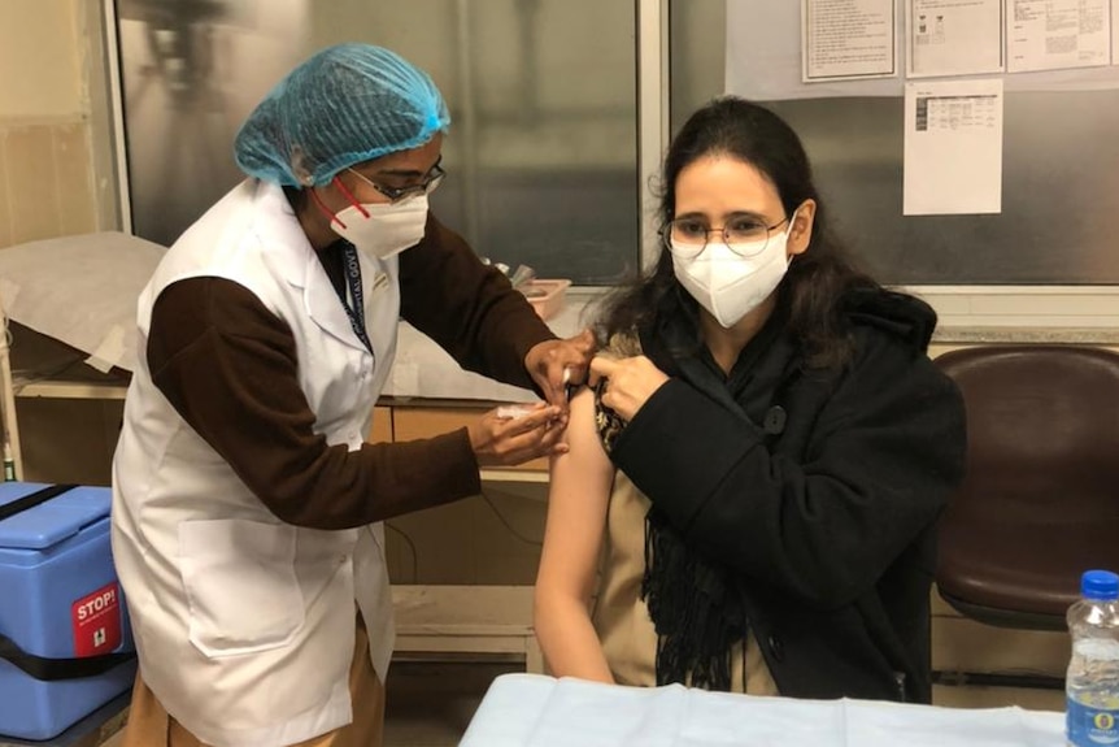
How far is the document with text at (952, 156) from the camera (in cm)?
267.2
